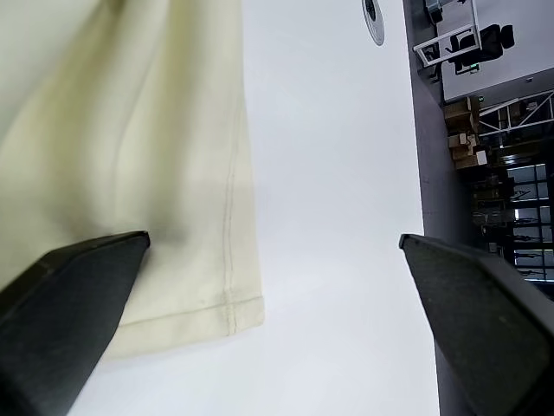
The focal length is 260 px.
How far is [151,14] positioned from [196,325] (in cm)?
11.1

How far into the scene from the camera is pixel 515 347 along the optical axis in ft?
0.17

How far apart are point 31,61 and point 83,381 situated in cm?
8.6

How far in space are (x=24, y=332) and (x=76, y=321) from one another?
0.01 metres

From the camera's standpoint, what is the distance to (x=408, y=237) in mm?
97

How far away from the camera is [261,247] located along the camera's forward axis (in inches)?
5.09

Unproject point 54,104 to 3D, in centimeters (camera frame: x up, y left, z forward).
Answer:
(3.1, 5.9, 7.0)

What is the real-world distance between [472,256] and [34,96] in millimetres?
117

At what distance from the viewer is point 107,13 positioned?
8.0cm

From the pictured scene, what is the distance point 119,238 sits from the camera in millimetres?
80

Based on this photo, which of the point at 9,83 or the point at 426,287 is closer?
the point at 9,83

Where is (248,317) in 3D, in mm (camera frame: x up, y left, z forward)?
(-43, 13, 119)

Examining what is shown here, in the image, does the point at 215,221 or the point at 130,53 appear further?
the point at 215,221

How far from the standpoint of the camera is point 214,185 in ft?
0.36

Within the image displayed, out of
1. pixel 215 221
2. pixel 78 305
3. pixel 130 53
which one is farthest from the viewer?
pixel 215 221

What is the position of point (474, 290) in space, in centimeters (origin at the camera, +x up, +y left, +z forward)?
(-1.6, -4.7, 6.2)

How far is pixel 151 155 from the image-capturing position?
93mm

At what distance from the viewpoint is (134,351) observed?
8.4cm

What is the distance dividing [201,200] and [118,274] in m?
0.04

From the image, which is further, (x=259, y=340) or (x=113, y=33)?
(x=259, y=340)

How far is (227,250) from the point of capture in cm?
11.4

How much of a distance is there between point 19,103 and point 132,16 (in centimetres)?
4.5

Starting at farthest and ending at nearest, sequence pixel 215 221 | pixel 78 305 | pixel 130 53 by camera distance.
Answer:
pixel 215 221
pixel 130 53
pixel 78 305
